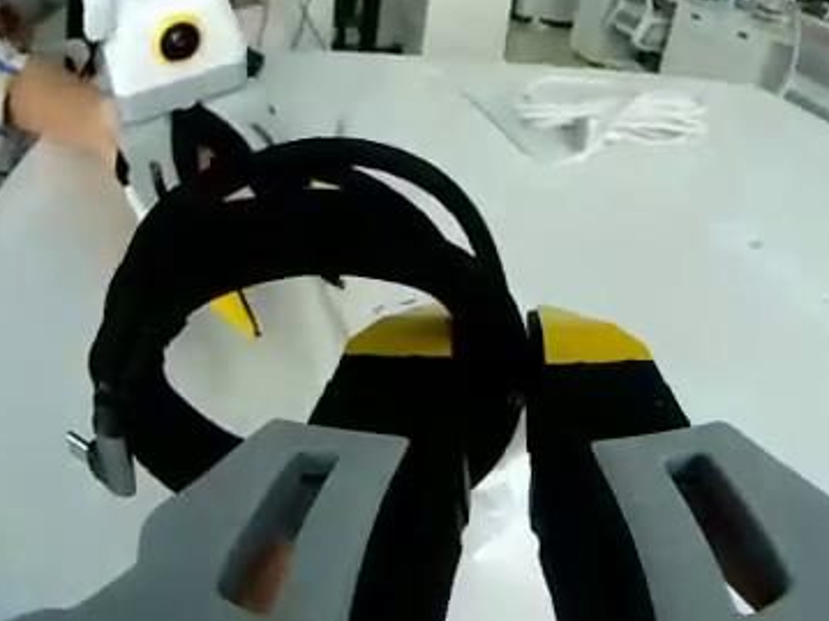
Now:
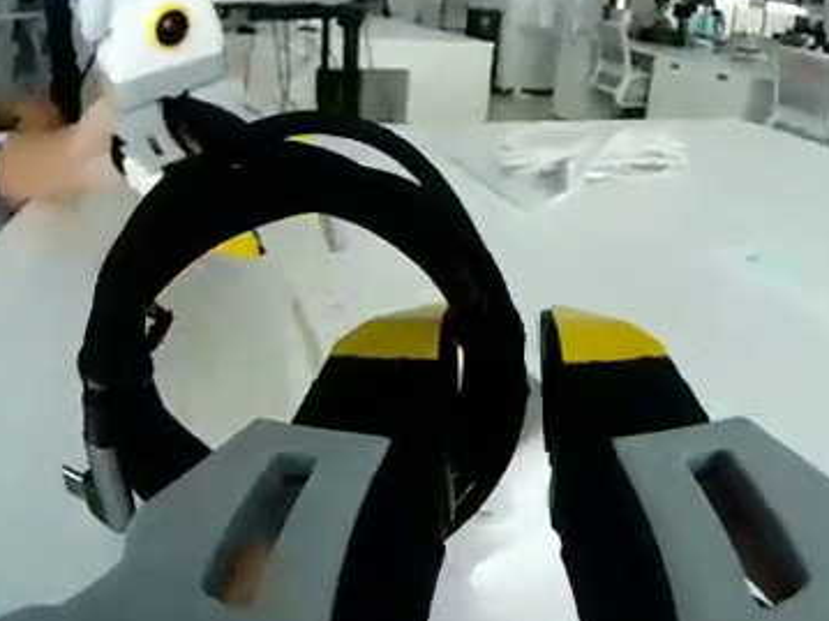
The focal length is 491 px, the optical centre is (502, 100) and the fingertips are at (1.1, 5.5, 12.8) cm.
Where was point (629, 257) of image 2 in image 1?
[640, 228]
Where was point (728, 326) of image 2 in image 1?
[726, 313]
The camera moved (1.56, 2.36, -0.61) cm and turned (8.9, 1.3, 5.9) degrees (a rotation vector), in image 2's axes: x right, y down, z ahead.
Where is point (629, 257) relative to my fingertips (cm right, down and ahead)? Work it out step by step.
Match in image 1: (640, 228)
Lens distortion: too large to triangulate
Estimated depth ≈ 36.8 cm
Right of the camera ≈ 10.1 cm
Down from the camera ≈ 12.5 cm
From the fingertips = (right, down, depth) − fingertips = (10.1, 12.5, 36.8) − (1.1, 5.5, 12.8) = (9.0, 7.0, 24.0) cm
Is that point where the fingertips would close? no
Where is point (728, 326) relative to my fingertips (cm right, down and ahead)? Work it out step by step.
Match in image 1: (726, 313)
Lens distortion: too large to triangulate
Estimated depth ≈ 27.2 cm
Right of the camera ≈ 14.8 cm
Down from the camera ≈ 14.8 cm
From the fingertips = (right, down, depth) − fingertips = (14.8, 14.8, 27.2) − (1.1, 5.5, 12.8) = (13.7, 9.3, 14.4) cm
Is that point where the fingertips would close? no
